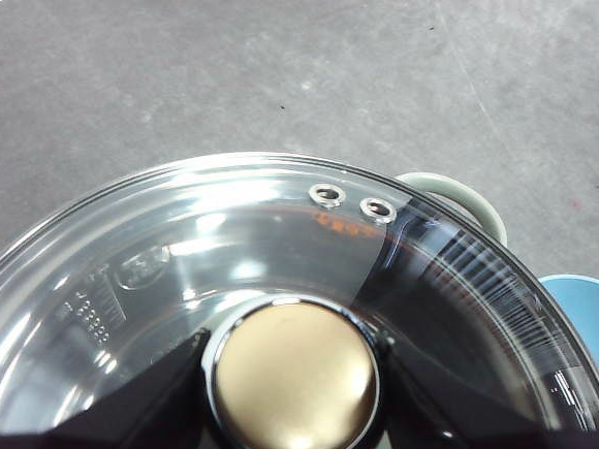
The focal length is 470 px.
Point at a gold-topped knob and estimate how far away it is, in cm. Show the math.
Pixel: (295, 369)
Edges: (216, 383), (374, 383)
Apparent size = 374 - 216 = 158 px
Physical size ≈ 3.4 cm
Depth = focal length × physical size / apparent size = 470 × 3.4 / 158 = 10.1 cm
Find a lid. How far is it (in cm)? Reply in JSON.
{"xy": [235, 258], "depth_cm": 20.5}
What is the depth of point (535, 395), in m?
0.176
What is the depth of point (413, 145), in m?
0.429
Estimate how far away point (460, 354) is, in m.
0.197
